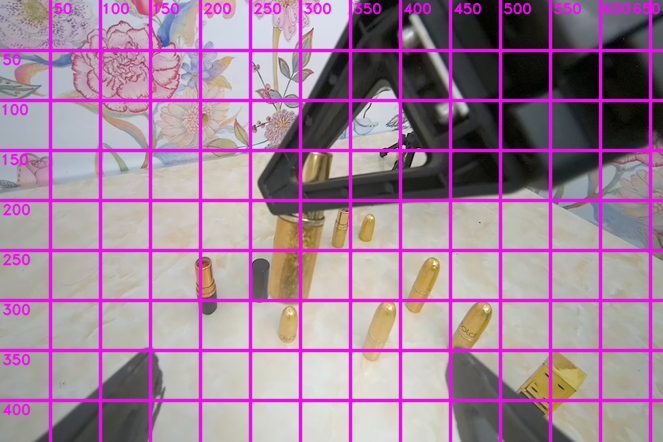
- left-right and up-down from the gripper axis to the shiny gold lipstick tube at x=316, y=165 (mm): right: 4 / up: 49
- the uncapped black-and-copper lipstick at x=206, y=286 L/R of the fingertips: left
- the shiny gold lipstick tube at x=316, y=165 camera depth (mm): 107
